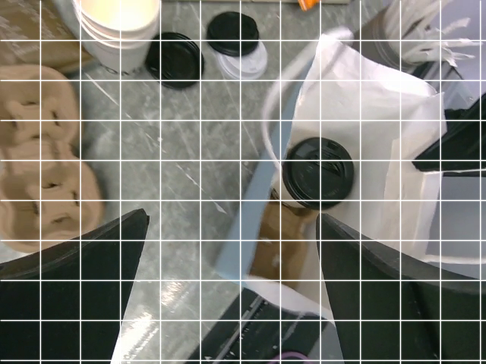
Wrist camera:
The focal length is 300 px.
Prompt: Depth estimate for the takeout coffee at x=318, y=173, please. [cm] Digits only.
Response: 32.1

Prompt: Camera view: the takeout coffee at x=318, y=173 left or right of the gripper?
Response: right

